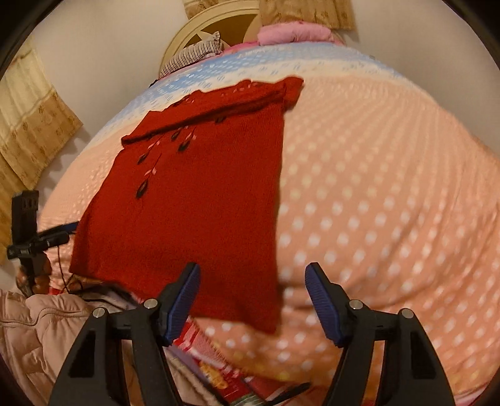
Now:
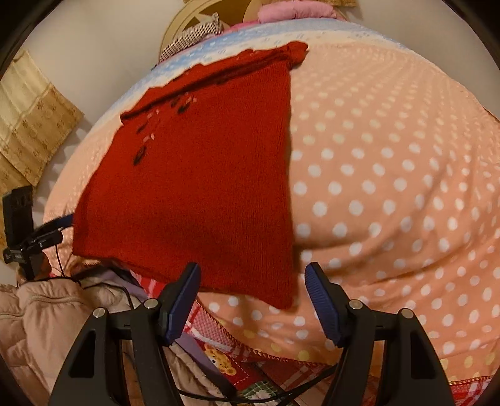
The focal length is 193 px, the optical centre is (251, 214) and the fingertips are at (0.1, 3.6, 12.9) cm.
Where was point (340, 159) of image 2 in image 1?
[321, 213]
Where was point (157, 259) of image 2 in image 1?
[159, 288]
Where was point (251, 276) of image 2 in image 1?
[241, 307]
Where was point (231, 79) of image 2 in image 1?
[229, 118]
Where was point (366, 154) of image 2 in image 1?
[345, 208]
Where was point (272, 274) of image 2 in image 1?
[259, 307]
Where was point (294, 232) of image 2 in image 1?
[278, 275]
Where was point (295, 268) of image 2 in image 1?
[278, 303]
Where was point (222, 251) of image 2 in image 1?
[217, 286]
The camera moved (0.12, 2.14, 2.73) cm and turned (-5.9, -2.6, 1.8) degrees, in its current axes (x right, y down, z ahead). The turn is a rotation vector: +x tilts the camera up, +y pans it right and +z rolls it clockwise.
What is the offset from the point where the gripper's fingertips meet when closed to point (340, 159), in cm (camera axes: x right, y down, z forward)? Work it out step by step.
Same point in image 1: (321, 213)
Lens distortion: too large to triangulate
Depth by eye: about 12.1 cm
Right of the camera: about 6.2 cm
Down from the camera: about -3.9 cm
Offset = (right, down, depth) - fingertips = (6.2, -3.9, 12.1) - (0.1, 3.6, 12.9) = (6.1, -7.5, -0.8) cm
Between the fingers? no
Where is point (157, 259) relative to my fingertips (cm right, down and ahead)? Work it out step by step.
Same point in image 1: (159, 288)
Lens distortion: too large to triangulate
Depth by eye: about 16.9 cm
Right of the camera: about -9.3 cm
Down from the camera: about 4.4 cm
Offset = (right, down, depth) - fingertips = (-9.3, 4.4, 16.9) - (0.1, 3.6, 12.9) = (-9.4, 0.8, 4.0) cm
Between the fingers? no
